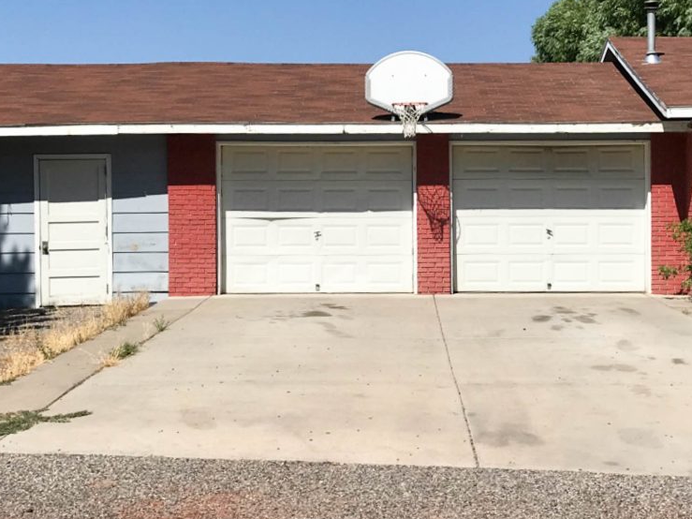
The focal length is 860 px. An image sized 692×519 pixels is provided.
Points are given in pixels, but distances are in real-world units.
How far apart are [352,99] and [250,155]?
1992mm

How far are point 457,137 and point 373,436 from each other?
794 cm

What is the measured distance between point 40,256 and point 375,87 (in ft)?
18.8

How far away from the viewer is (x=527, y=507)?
4609mm

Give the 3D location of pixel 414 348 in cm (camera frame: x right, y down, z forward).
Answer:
(70, 92, 896)

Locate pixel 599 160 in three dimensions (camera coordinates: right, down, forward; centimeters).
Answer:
(388, -151, 1321)

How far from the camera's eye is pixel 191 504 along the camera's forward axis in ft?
15.1

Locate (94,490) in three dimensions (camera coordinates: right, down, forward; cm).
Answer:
(-139, 127, 478)

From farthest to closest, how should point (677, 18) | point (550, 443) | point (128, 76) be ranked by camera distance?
point (677, 18) > point (128, 76) > point (550, 443)

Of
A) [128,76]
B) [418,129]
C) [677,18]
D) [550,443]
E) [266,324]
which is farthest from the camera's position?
[677,18]

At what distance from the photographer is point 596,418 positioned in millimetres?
6334

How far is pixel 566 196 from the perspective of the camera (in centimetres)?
1325

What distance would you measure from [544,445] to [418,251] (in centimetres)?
758

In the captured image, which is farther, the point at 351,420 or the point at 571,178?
the point at 571,178

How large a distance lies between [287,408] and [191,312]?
5154mm

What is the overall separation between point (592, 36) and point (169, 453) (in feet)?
92.3

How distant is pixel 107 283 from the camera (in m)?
13.2

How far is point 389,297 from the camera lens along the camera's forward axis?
1295cm

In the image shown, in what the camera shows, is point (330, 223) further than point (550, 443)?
Yes

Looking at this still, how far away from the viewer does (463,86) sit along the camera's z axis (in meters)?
14.6

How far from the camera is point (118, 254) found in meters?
13.2

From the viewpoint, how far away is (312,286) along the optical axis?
13311mm

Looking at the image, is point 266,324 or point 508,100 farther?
point 508,100
